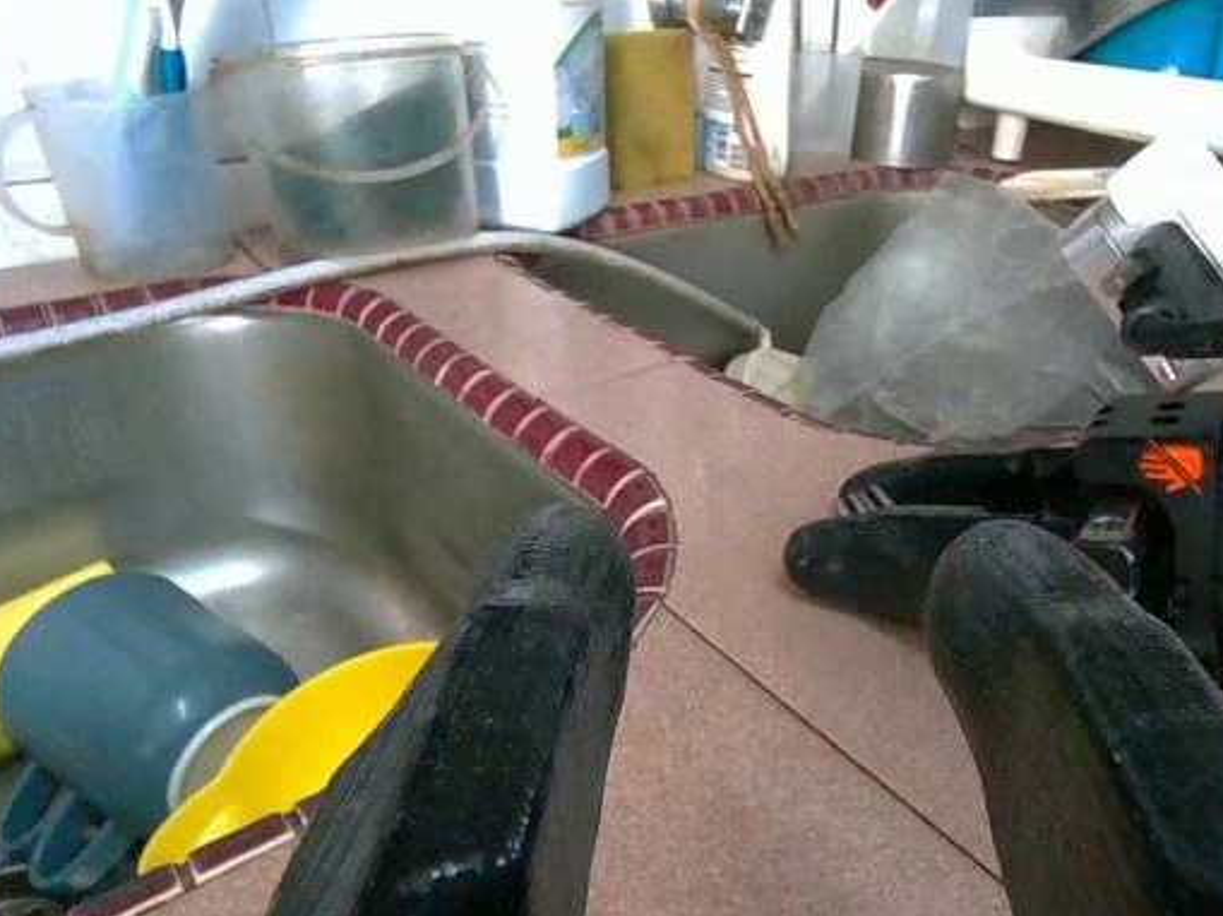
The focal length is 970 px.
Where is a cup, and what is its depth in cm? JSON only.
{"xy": [130, 159], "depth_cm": 41.9}
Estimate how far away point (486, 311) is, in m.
0.425
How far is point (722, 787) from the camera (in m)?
0.195
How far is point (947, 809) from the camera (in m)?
0.191
